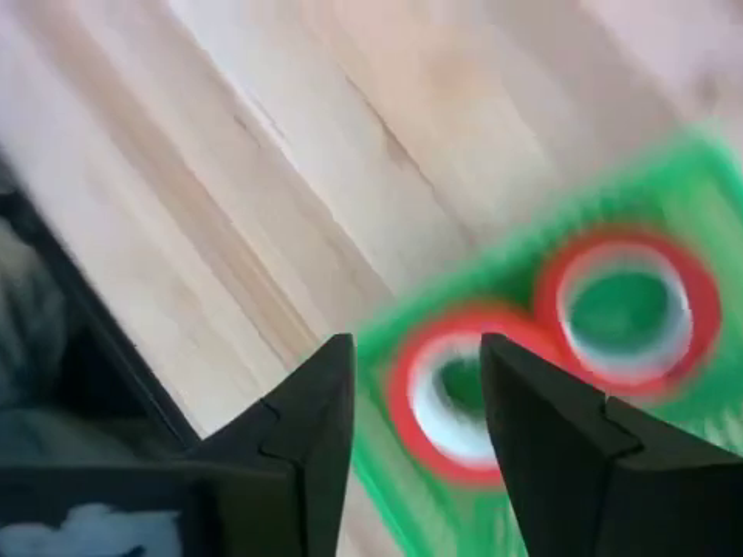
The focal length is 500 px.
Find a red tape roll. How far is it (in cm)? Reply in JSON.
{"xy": [610, 242], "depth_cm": 18.4}
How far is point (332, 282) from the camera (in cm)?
22.6
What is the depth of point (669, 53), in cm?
17.1
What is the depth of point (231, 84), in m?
0.23
